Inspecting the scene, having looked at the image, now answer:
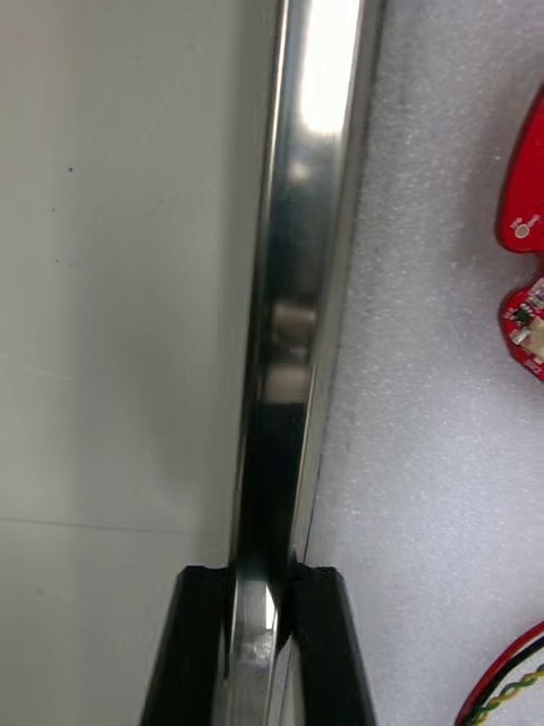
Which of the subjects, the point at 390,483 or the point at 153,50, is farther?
the point at 390,483

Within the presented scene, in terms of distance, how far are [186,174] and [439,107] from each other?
0.160 ft

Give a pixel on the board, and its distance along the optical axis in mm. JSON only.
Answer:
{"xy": [523, 321], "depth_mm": 81}

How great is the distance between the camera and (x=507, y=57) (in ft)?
0.25

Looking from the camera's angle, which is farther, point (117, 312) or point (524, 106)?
point (117, 312)

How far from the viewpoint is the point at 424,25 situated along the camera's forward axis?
0.247 ft

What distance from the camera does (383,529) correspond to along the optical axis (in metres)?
0.11

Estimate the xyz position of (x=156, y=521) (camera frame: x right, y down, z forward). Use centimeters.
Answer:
(-2.8, 4.2, 11.9)

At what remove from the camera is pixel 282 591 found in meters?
0.09

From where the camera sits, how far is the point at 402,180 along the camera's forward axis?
8.4 centimetres

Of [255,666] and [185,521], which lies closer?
[255,666]

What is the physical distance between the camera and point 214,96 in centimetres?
8.5

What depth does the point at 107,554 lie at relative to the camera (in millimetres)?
124

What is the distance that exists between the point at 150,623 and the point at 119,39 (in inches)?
5.78

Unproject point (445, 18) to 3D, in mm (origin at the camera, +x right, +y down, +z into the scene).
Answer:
(31, -58, 75)

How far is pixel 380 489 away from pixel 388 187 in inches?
2.67

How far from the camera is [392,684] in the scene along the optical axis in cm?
12.8

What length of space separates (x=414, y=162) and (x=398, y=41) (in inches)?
0.79
